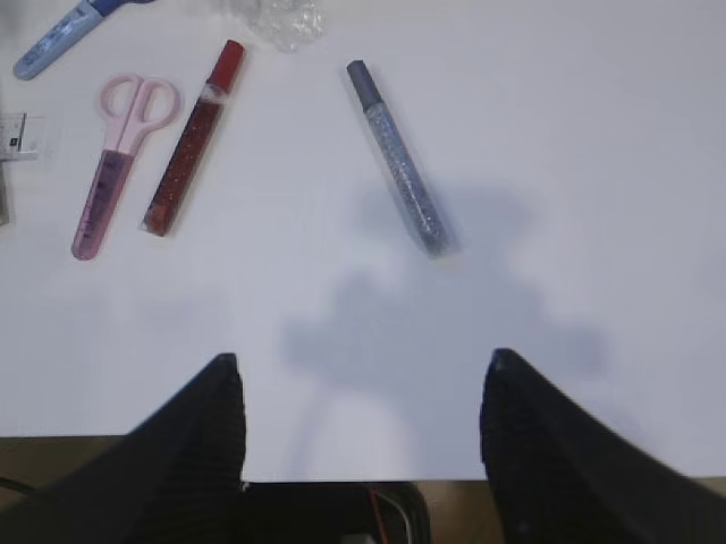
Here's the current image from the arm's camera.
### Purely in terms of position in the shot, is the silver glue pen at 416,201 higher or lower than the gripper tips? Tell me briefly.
The silver glue pen at 416,201 is higher in the shot.

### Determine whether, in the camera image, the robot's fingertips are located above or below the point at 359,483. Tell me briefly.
The robot's fingertips appear above the point at 359,483 in the camera image.

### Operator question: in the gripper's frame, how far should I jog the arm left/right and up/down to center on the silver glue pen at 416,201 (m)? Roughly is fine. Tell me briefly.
It's 0.03 m to the right and 0.03 m down.

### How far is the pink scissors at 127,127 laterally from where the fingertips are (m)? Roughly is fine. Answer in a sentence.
The lateral shift required before the jaws line up with the pink scissors at 127,127 is 0.14 m to the left.

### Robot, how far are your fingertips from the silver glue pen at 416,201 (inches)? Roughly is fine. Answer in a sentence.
The straight-line distance between the gripper tips and the silver glue pen at 416,201 is 8 in.

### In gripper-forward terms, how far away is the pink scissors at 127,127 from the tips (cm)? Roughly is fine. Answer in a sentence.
Projected onto the approach axis, the distance from the fingertips to the pink scissors at 127,127 comes to 25 cm.

